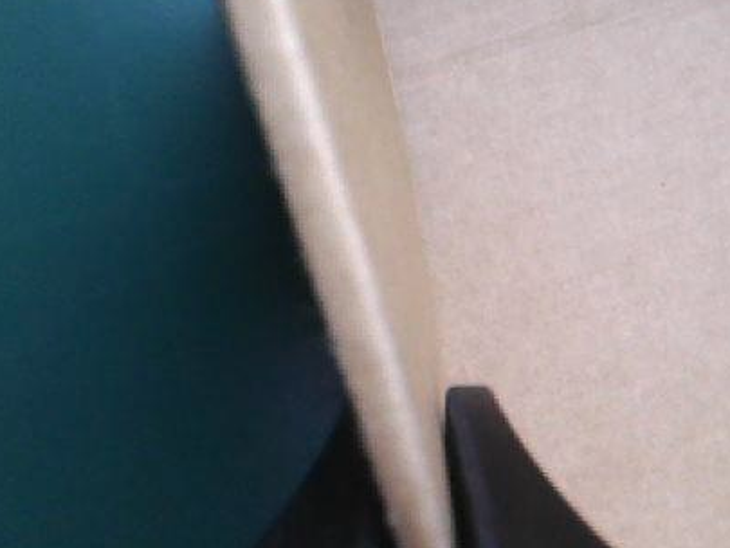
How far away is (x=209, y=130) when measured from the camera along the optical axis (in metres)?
0.17

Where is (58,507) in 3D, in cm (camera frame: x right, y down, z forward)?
(-5.9, 4.5, 18.1)

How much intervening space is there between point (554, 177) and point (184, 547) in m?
0.10

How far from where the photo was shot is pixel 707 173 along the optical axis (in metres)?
0.18

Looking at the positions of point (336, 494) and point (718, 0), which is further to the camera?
point (718, 0)

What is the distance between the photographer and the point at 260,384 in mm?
180

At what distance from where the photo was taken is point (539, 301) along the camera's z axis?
7.09 inches

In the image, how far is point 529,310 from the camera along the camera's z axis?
0.591ft

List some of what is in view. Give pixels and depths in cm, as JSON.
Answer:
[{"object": "tray floor", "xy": [657, 285], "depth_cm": 18.2}]

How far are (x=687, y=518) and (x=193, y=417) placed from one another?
0.355 feet

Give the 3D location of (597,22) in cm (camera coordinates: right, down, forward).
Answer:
(4.5, -4.8, 16.7)

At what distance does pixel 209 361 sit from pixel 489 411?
8.3 centimetres

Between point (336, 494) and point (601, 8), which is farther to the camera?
point (601, 8)

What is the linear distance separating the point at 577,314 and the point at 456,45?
60mm

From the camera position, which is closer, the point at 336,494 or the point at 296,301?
the point at 336,494

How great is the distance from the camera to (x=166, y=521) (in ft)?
0.61

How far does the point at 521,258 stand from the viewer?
0.18 meters

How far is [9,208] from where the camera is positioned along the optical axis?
0.17m
